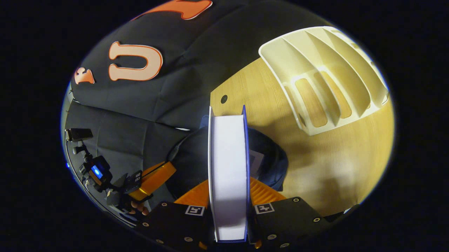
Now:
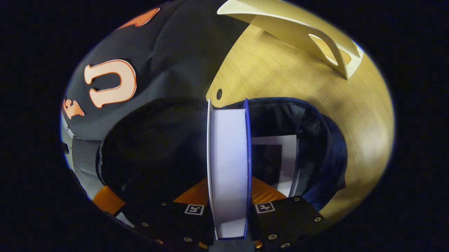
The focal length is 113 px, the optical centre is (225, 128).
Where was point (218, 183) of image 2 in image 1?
moved
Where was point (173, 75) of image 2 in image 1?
[193, 71]
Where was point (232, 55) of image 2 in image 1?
[247, 71]
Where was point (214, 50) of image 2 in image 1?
[235, 62]
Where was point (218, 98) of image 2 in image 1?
[222, 102]
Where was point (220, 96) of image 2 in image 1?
[224, 101]
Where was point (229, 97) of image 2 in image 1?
[231, 106]
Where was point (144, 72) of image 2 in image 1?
[171, 64]
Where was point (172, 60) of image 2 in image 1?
[198, 61]
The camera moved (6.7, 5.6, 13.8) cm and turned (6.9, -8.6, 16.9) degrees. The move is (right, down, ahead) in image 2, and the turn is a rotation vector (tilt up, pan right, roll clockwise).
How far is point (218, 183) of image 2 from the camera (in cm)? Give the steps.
Same point in image 1: it moved, so can't triangulate
Depth ≈ 9.4 cm
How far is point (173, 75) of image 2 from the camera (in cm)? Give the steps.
Same point in image 1: (193, 71)
Lens distortion: too large to triangulate
Depth ≈ 41.4 cm
